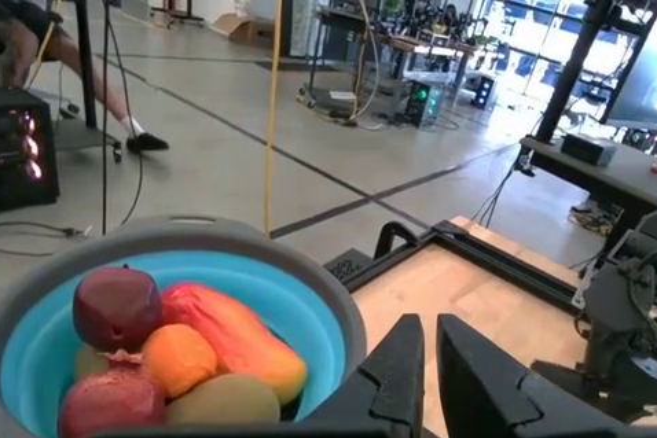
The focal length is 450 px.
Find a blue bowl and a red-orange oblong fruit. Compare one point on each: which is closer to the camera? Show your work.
Blue bowl: pixel (212, 253), depth ≈ 33.4 cm
Red-orange oblong fruit: pixel (254, 354), depth ≈ 27.7 cm
Depths: 27.7 < 33.4
Closer to the camera: red-orange oblong fruit
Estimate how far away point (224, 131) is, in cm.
360.5
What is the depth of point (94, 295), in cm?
23.5
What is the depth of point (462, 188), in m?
3.841
